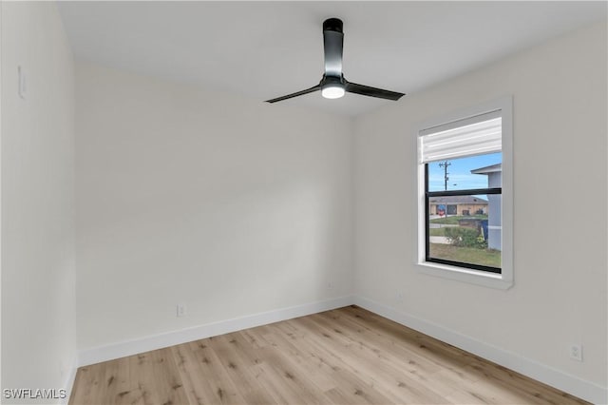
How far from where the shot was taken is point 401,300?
147 inches

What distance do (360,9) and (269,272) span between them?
277 centimetres

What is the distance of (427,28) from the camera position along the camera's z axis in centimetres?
227

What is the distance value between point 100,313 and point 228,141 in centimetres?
201

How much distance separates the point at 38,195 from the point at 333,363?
2438 mm

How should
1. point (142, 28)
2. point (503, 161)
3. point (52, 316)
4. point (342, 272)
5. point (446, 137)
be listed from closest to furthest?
1. point (52, 316)
2. point (142, 28)
3. point (503, 161)
4. point (446, 137)
5. point (342, 272)

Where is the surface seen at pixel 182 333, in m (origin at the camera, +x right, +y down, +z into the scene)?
(-1.20, 1.29, 3.19)

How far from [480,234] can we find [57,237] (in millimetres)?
3471

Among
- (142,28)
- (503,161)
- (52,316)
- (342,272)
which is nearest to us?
(52,316)

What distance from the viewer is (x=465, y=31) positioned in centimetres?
230

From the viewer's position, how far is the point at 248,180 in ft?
11.8

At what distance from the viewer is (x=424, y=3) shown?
1986 millimetres

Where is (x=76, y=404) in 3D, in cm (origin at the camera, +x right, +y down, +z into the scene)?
(-157, 139, 221)

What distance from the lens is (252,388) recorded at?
2420 mm

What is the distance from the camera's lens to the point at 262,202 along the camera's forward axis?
371cm

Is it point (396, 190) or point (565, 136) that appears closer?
point (565, 136)

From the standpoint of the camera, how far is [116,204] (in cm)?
289

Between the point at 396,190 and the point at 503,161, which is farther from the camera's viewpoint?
the point at 396,190

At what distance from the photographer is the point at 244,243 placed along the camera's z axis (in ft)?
11.7

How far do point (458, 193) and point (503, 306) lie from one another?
113cm

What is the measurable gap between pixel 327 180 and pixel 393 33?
216 cm

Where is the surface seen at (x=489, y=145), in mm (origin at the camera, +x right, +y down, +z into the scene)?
(1662, -506, 2881)

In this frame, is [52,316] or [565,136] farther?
[565,136]
